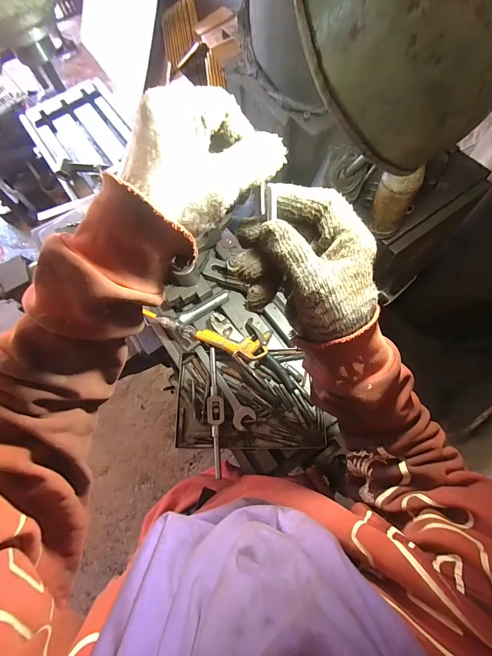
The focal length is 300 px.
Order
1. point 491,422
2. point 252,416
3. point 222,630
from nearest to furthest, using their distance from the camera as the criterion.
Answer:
point 222,630 < point 252,416 < point 491,422

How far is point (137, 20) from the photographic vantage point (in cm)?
194.5

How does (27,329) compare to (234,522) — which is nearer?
(27,329)

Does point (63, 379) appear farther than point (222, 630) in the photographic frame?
Yes

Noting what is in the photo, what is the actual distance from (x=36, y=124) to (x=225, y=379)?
860 millimetres

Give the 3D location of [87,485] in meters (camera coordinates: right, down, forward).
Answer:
(-0.145, 0.144, 0.272)

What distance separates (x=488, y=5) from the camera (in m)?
0.12

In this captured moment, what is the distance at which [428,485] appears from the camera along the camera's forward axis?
0.947ft

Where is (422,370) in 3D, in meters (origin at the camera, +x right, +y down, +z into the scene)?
(0.740, 0.180, 1.251)

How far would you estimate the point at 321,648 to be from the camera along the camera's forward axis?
0.15 m

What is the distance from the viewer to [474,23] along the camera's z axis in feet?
0.39

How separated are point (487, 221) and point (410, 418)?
3.319 ft

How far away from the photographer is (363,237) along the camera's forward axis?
249 millimetres

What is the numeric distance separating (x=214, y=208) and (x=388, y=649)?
0.910 ft

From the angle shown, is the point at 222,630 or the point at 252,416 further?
the point at 252,416

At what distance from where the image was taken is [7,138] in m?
1.56

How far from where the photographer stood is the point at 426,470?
29.2 cm

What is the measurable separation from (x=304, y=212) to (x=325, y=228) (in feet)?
0.08

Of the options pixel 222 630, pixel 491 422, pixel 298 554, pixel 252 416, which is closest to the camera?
pixel 222 630

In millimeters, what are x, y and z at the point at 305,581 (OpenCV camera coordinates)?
(41, 175, 205)

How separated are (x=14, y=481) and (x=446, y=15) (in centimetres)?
34.9

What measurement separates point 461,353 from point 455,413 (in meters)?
0.22

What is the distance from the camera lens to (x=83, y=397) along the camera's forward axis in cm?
23.0
